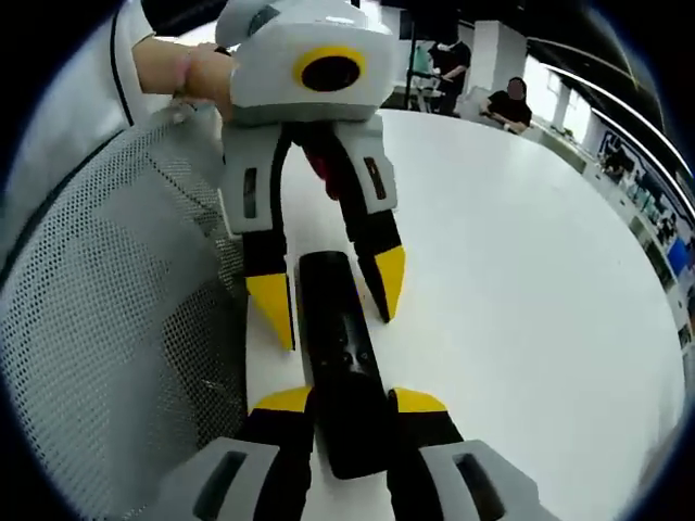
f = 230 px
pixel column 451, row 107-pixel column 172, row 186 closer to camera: Pixel column 172, row 186
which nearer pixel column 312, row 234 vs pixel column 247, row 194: Pixel column 247, row 194
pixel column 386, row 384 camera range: 131mm
